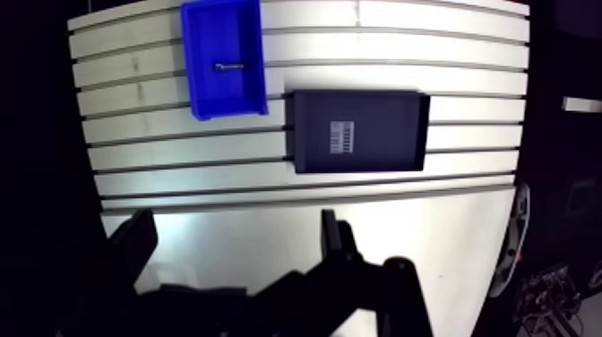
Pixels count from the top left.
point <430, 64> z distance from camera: 50.2 cm
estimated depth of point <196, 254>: 59.7 cm
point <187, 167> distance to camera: 54.7 cm
